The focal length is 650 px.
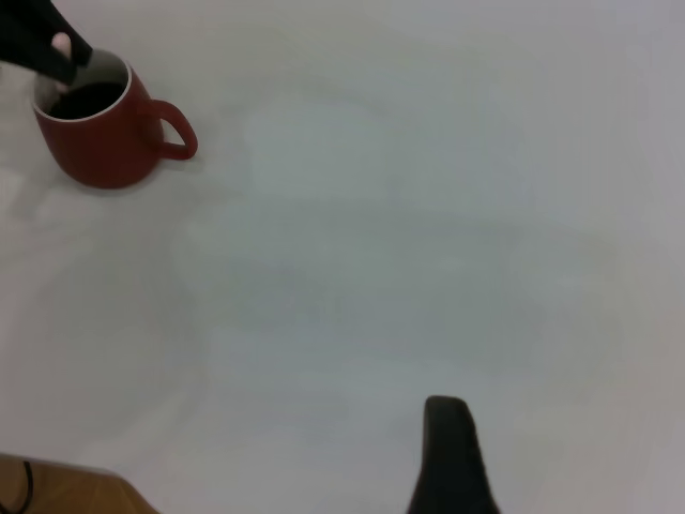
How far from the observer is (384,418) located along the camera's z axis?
19.05 inches

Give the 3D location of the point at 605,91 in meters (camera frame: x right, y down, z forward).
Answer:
(0.263, -0.168, 0.644)

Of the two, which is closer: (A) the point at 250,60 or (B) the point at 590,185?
(B) the point at 590,185

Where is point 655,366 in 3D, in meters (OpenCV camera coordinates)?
(0.243, 0.080, 0.502)

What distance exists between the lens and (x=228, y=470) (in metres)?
0.468

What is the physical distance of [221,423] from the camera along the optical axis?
1.590 ft

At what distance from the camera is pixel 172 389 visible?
0.498m

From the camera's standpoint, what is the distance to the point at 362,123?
0.626 m

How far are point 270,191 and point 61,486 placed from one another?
289 mm

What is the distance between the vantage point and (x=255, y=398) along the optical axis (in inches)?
19.42

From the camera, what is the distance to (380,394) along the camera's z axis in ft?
1.618

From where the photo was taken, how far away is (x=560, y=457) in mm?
468

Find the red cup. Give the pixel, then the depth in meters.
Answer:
(103, 134), 0.530 meters

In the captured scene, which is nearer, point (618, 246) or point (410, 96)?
point (618, 246)

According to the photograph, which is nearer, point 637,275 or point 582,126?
point 637,275

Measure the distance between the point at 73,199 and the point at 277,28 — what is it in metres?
0.279

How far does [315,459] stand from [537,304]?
216 millimetres

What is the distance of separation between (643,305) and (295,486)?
0.309m
